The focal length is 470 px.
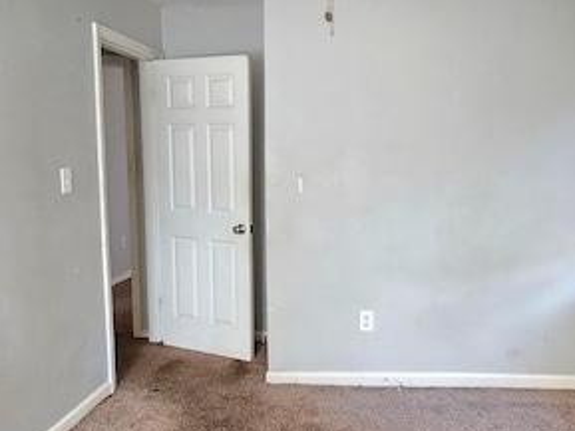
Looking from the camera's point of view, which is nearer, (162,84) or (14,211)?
(14,211)

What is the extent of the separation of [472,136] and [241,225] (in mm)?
1514

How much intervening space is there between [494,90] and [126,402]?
2.62 metres

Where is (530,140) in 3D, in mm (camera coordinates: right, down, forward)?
(1356, -418, 2417)

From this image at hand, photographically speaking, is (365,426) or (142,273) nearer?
(365,426)

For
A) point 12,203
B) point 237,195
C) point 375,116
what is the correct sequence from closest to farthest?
point 12,203 → point 375,116 → point 237,195

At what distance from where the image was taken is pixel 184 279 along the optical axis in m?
3.38

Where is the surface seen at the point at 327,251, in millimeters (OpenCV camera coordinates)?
(265, 206, 2727)

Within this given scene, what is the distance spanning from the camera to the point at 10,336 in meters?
2.19

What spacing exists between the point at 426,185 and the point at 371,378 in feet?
3.86

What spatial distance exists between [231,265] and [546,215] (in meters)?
1.95

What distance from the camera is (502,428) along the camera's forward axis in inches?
86.8

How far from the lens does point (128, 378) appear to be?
3.02m

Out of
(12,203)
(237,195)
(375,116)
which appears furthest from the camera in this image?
(237,195)

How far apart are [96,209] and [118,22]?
1083 millimetres

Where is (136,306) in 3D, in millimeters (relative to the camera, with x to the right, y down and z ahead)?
(-1029, 664, 3675)

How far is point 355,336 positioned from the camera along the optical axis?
2.75m

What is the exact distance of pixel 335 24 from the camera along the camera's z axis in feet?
8.43

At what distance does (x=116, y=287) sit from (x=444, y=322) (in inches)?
136

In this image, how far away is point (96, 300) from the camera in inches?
108

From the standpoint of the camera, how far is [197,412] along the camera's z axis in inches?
101

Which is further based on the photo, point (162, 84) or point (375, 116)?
point (162, 84)

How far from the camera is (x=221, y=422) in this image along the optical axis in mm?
2465
